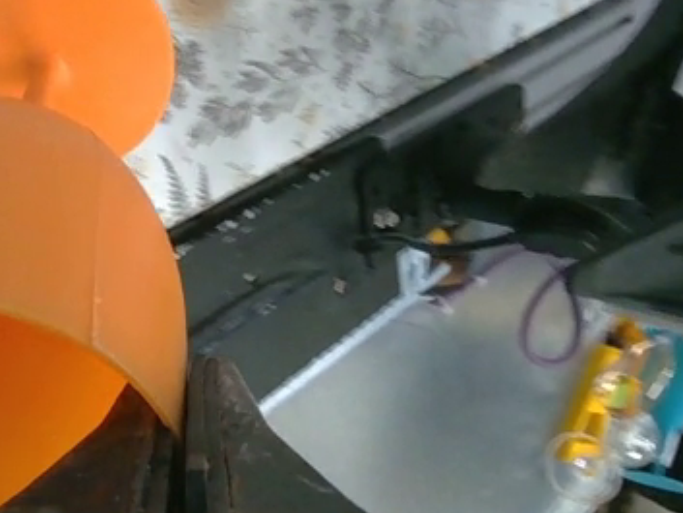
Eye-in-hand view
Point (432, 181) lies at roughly 58.3 centimeters from the camera.
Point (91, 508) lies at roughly 7.6 centimeters from the camera.
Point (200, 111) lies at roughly 41.7 centimeters from the camera.
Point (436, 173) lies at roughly 58.3 centimeters from the camera.
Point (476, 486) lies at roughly 77.5 centimeters from the camera.
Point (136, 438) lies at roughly 9.7 centimeters from the camera.
